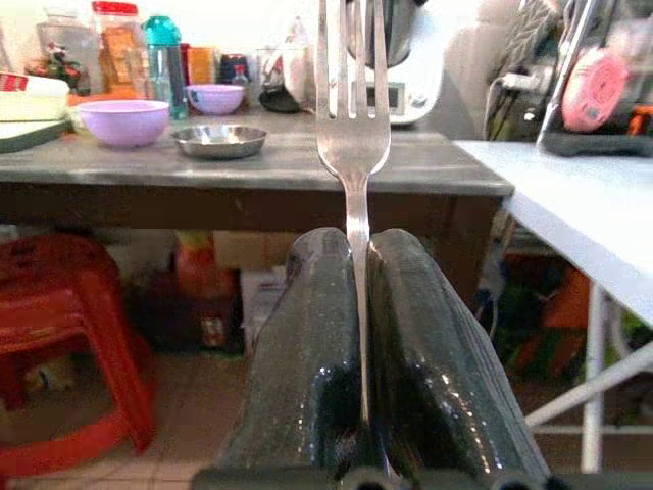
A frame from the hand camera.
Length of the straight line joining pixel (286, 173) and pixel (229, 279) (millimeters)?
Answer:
about 699mm
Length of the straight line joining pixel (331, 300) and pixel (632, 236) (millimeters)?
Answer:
about 474mm
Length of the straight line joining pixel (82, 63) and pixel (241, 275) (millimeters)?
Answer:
about 674mm
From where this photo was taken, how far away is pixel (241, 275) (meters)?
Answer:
about 1.159m
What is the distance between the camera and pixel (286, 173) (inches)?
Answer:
about 22.8in
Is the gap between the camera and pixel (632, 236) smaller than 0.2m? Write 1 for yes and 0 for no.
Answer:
0
